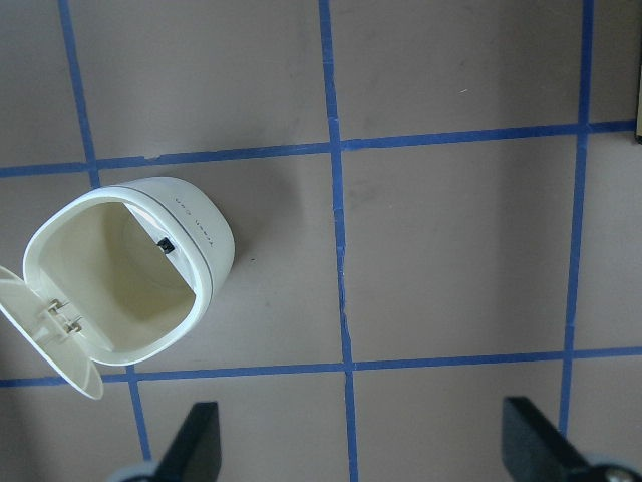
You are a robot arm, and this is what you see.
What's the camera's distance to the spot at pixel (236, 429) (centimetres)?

53.2 cm

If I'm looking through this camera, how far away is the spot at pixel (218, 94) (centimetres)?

43.9 cm

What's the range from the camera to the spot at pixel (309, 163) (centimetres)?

45.3 cm

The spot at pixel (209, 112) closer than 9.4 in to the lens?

no

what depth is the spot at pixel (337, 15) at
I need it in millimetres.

418 mm

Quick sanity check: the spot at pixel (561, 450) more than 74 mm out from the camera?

yes

